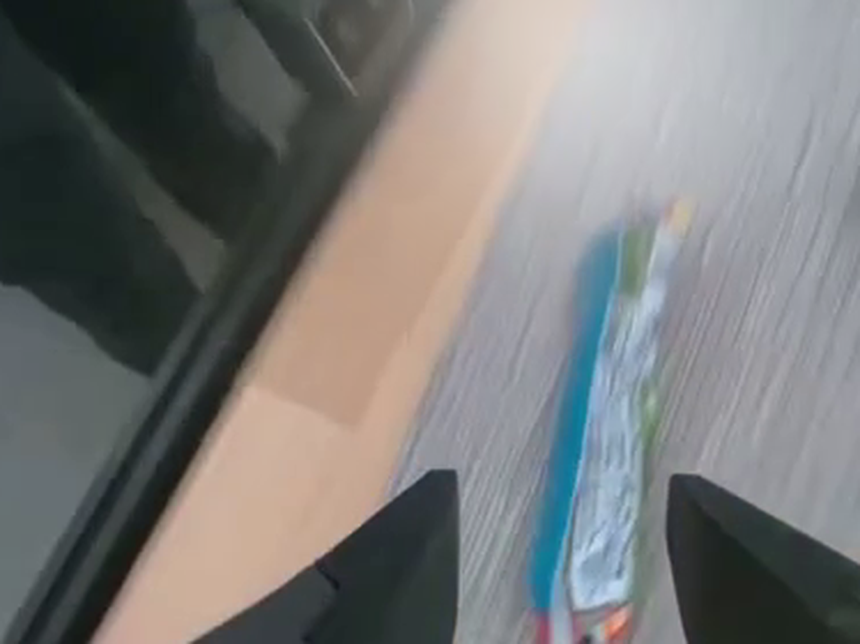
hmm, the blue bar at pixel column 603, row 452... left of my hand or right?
Right.
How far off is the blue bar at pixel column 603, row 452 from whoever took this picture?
21.2 cm.
